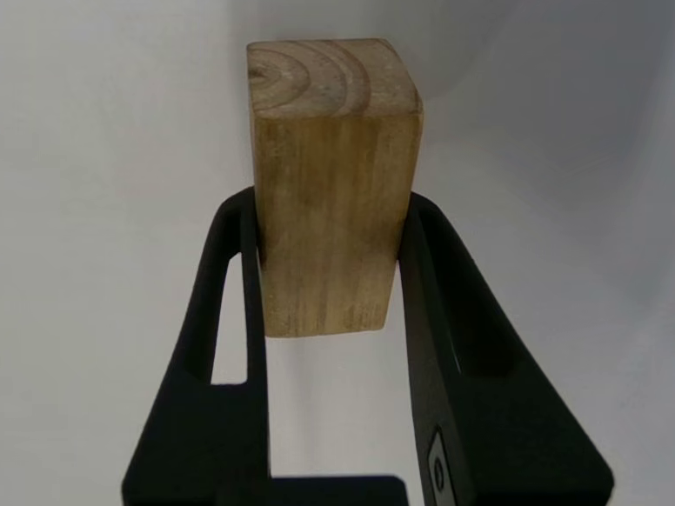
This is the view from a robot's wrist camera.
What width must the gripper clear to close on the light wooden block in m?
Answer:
0.029 m
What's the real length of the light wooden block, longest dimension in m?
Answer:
0.063 m
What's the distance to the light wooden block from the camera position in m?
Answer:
0.100 m
